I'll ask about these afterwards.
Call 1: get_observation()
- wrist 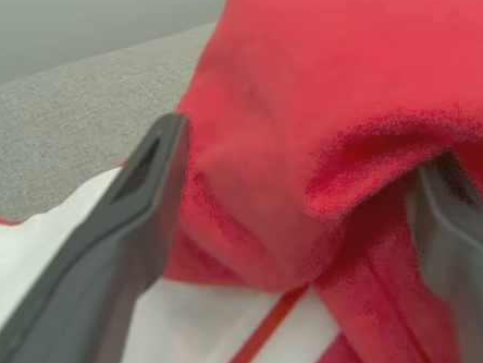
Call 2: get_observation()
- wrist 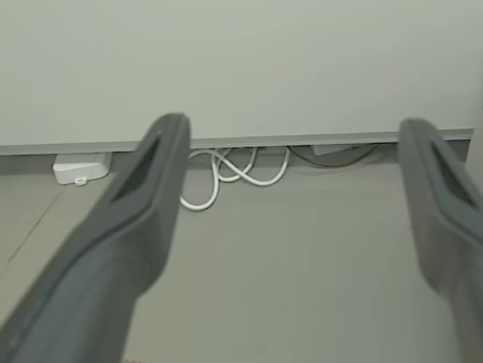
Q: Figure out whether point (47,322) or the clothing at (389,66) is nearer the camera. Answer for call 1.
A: Point (47,322).
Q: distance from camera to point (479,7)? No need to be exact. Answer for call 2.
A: 69 centimetres.
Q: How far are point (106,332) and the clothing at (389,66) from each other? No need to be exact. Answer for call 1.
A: 6 centimetres.
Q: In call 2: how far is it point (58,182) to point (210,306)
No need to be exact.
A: 43 centimetres.
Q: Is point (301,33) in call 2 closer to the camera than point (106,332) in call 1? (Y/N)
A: N.
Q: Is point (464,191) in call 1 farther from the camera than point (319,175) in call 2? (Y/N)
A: N.
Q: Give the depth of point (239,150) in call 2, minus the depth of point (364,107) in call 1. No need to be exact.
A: 91 centimetres.
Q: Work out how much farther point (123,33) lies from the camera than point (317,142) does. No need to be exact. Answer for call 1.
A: 59 centimetres.
